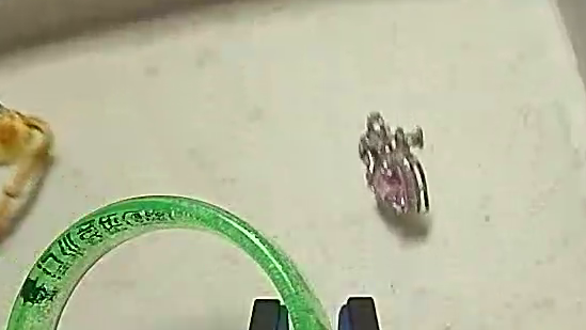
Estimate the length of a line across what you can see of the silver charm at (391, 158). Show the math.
True size ≈ 2.6 cm
Opposite edges: (389, 126), (397, 217)
Apparent size = √((397 - 389)² + (217 - 126)²) = 91 px
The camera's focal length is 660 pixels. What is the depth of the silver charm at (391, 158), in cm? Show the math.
Depth = focal length · true size / apparent size = 660 · 2.6 / 91 = 18.9 cm
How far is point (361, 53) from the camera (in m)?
0.21
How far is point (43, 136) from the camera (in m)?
0.22
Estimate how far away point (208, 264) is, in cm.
19.0
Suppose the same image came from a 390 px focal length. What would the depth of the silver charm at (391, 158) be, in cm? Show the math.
Depth = focal length · true size / apparent size = 390 · 2.6 / 91 = 11.1 cm
